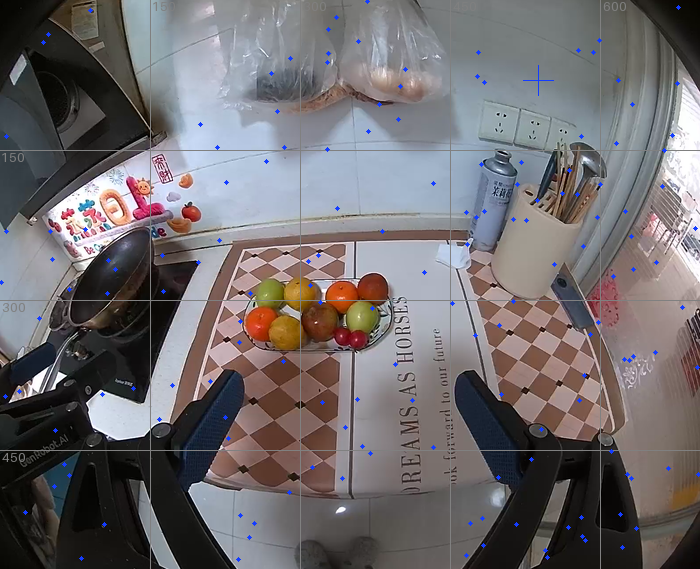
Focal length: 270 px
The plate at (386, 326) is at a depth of 45.8 cm.
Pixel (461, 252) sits 58.1 cm from the camera.
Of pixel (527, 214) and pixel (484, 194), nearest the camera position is pixel (527, 214).
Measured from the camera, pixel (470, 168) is 53.0 cm away.
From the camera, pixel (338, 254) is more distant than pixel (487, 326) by 15.5 cm.
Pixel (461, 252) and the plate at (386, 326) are 26.8 cm apart.
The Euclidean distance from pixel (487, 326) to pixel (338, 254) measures 35.6 cm.
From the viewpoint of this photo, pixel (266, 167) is 54.2 cm away.
